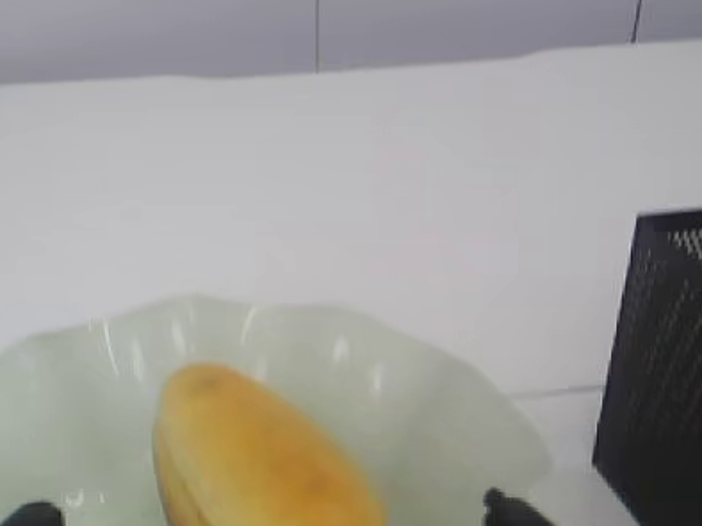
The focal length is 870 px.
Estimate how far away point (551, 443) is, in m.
0.382
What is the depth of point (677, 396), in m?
0.303
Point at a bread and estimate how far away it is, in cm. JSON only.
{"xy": [257, 485], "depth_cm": 26.9}
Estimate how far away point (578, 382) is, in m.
0.421
